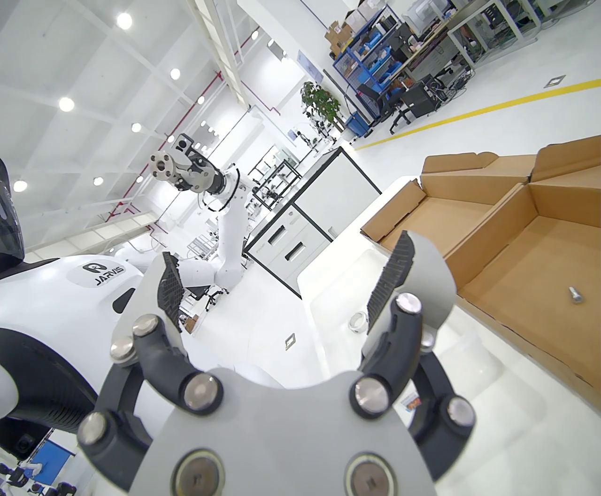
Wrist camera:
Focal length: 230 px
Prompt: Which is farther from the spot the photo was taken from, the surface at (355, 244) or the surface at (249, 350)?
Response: the surface at (249, 350)

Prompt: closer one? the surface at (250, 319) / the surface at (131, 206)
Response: the surface at (250, 319)

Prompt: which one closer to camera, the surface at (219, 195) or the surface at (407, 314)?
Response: the surface at (407, 314)

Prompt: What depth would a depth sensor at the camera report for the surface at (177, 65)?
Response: 13.4 feet

